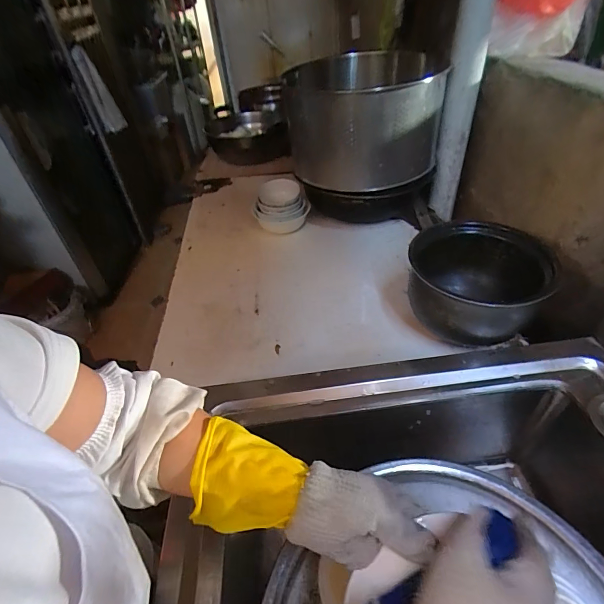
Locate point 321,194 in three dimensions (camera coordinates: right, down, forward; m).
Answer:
(0.050, -0.276, 0.931)

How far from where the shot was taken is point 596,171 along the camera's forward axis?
2.049ft

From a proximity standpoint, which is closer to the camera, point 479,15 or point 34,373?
point 34,373

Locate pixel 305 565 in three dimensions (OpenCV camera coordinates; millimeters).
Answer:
(4, 365, 502)

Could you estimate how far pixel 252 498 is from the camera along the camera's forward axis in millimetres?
331

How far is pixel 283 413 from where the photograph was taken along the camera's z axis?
559 millimetres

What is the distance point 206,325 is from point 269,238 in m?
0.345

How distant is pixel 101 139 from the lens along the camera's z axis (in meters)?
2.028

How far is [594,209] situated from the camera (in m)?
0.633

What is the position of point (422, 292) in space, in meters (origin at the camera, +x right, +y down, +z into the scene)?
(0.213, -0.017, 0.639)

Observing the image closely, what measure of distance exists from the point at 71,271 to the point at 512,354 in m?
1.923

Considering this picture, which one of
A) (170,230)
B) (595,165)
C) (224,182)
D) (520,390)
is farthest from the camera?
(170,230)

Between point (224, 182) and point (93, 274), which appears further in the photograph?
point (93, 274)

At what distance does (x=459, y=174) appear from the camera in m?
0.996

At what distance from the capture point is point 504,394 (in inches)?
22.01

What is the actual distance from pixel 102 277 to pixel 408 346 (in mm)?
1790

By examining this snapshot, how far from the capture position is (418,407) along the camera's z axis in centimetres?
55.7

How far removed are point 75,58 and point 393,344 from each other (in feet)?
6.845

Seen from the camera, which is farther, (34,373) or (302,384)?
(302,384)

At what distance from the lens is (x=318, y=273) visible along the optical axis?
0.881 meters

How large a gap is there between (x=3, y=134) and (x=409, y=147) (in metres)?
1.586

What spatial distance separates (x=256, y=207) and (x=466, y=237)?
0.544m

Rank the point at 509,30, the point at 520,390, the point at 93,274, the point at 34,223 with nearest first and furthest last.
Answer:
1. the point at 520,390
2. the point at 509,30
3. the point at 34,223
4. the point at 93,274
